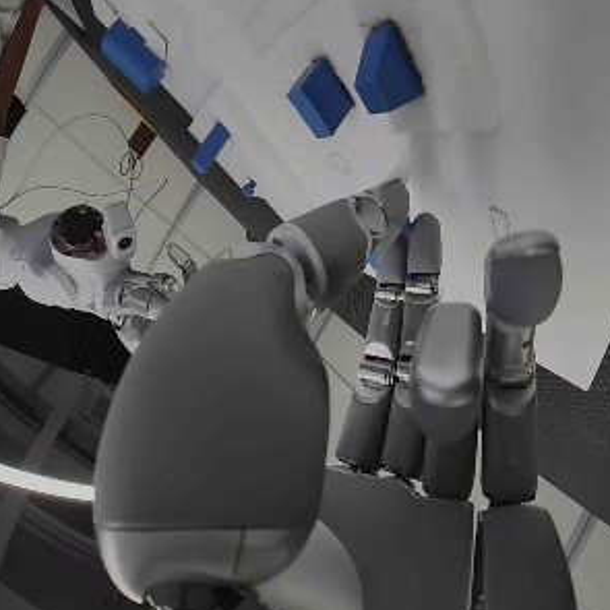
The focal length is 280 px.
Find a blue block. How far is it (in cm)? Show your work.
Location: (317, 96)
Opposite edges: (304, 75), (338, 122)
Size in the image = sqrt((338 - 304)^2 + (122 - 75)^2) = 58 px
True size: about 2.0 cm
Depth = focal length * true size / size in the image = 280 * 2.0 / 58 = 9.7 cm
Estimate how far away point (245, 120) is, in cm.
18.9
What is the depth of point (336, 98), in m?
0.099
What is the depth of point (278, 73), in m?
0.121
